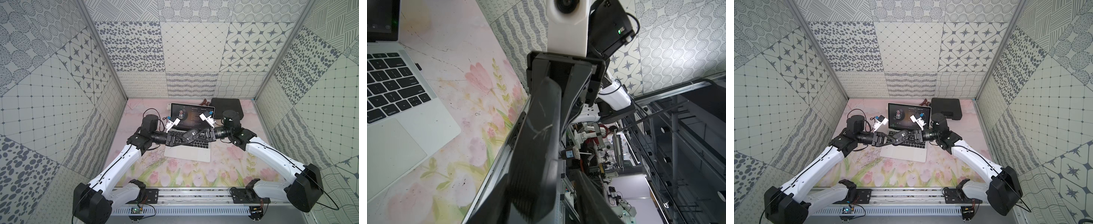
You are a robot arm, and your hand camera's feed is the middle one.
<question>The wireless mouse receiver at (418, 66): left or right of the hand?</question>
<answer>Left.</answer>
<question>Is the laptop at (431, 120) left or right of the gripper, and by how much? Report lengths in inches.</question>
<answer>9.6 inches to the left.</answer>
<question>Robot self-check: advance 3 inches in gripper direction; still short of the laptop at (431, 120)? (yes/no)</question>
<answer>Yes.</answer>
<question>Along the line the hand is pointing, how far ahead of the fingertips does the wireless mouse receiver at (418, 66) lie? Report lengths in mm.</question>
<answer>226 millimetres.</answer>
